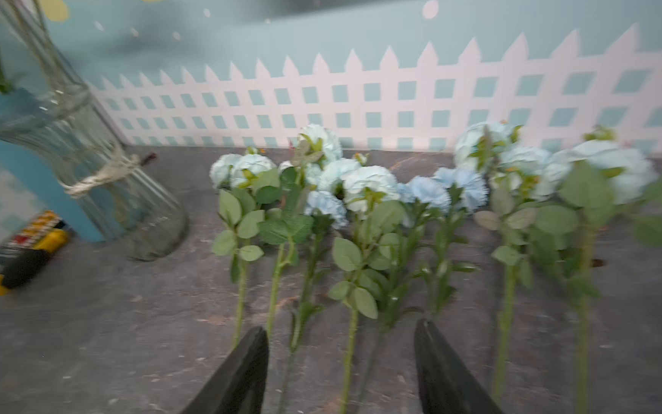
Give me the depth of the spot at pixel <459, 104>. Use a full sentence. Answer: The camera sees the spot at pixel <459, 104> at a depth of 442 millimetres.
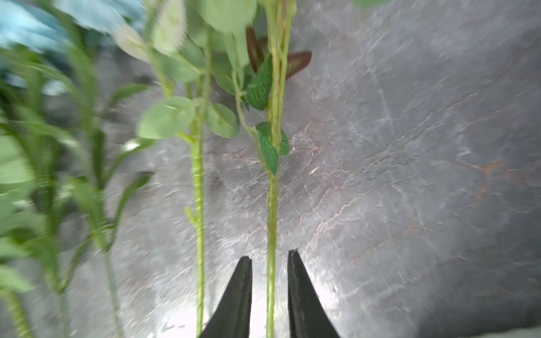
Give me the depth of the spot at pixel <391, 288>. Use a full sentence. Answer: The camera sees the spot at pixel <391, 288> at a depth of 143 millimetres.
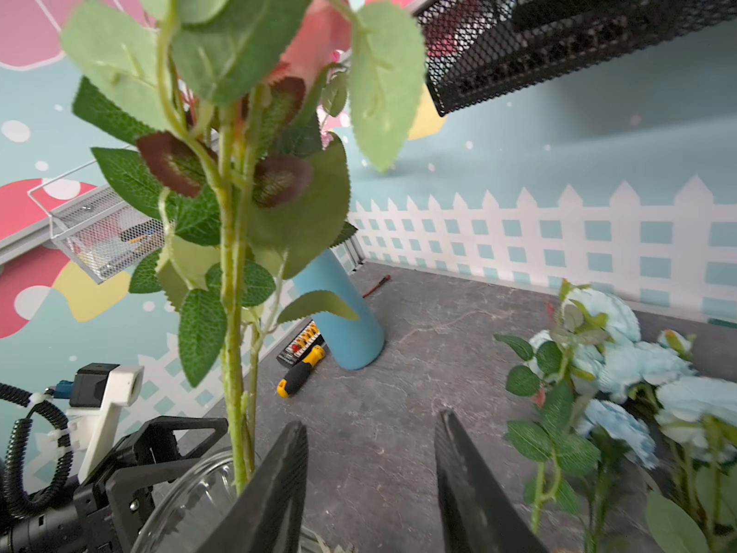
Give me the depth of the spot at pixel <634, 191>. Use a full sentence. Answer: The camera sees the spot at pixel <634, 191> at a depth of 386 millimetres.
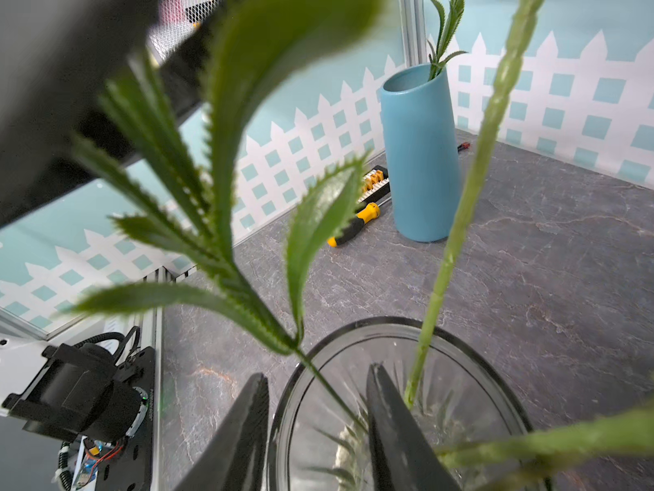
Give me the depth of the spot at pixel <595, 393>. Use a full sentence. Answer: The camera sees the spot at pixel <595, 393> at a depth of 268 millimetres.
